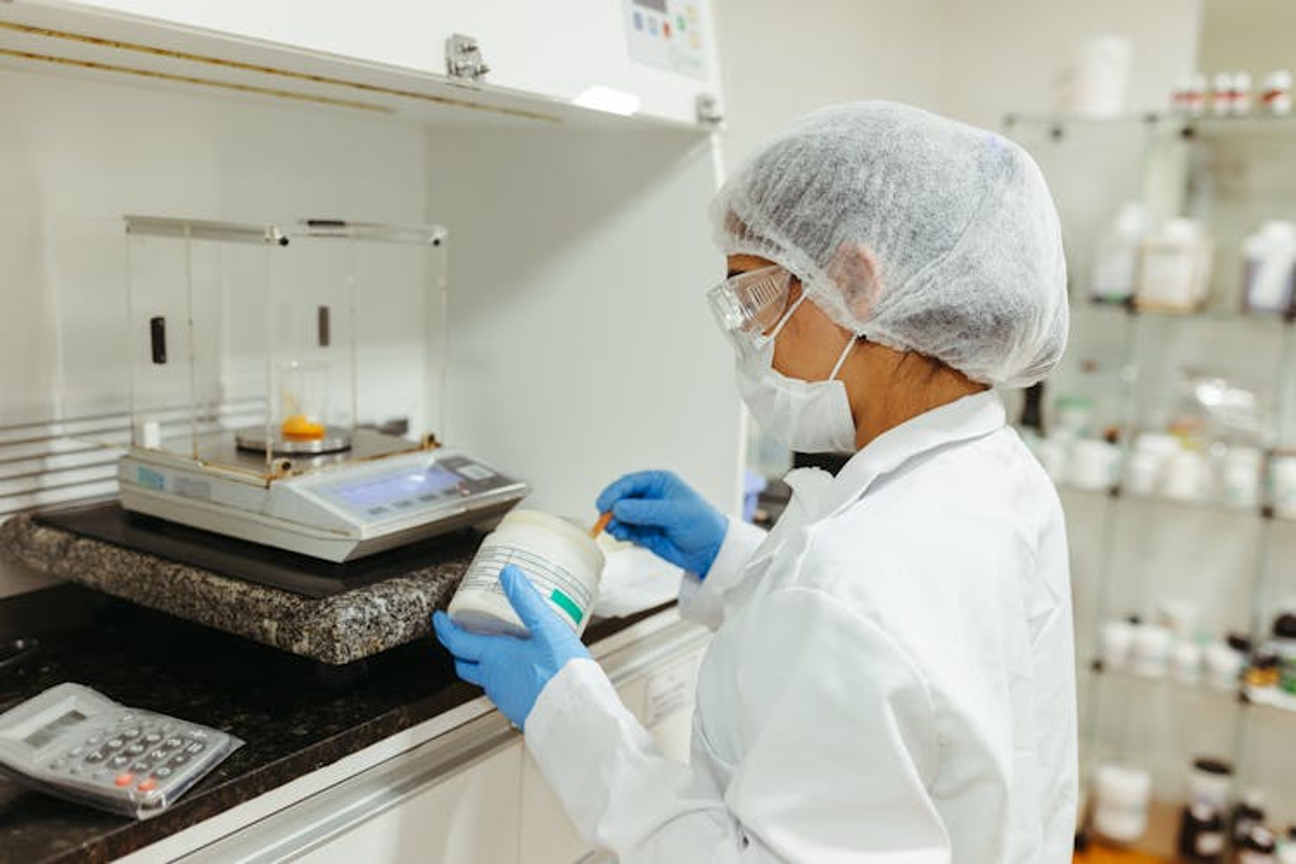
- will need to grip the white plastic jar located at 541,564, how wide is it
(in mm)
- About 102mm.
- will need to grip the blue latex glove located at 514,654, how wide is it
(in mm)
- About 93mm.
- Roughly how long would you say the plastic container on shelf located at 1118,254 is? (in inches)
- About 5.9in.
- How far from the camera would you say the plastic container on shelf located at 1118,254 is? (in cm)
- About 216.9cm.
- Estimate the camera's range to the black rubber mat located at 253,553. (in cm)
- About 117.1cm.
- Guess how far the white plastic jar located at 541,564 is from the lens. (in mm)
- About 1126mm.
